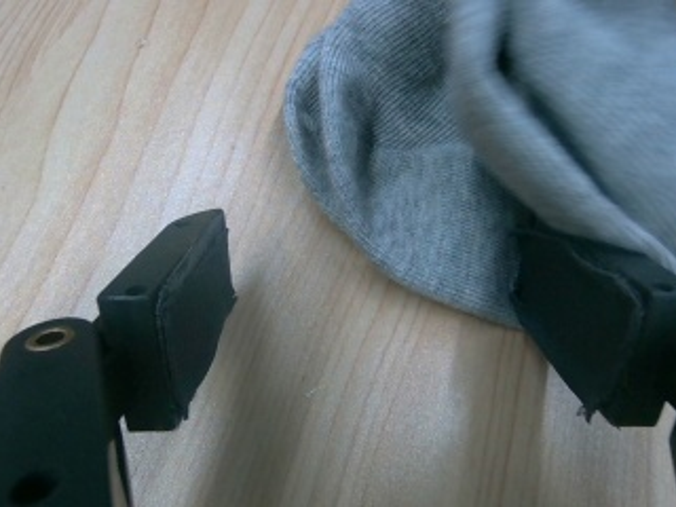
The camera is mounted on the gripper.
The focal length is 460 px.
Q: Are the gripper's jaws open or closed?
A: The gripper's jaws are open.
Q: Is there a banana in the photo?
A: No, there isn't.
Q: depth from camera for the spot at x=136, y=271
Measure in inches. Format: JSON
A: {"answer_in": 2.8}
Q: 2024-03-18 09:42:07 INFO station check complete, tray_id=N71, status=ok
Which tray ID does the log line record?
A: N71
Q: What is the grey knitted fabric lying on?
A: The grey knitted fabric is lying on a light surface with a wood-grain pattern.
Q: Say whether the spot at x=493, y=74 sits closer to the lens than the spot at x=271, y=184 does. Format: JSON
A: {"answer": true}
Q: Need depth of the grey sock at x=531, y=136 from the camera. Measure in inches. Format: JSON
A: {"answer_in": 3.1}
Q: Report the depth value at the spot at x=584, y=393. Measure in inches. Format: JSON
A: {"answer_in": 2.9}
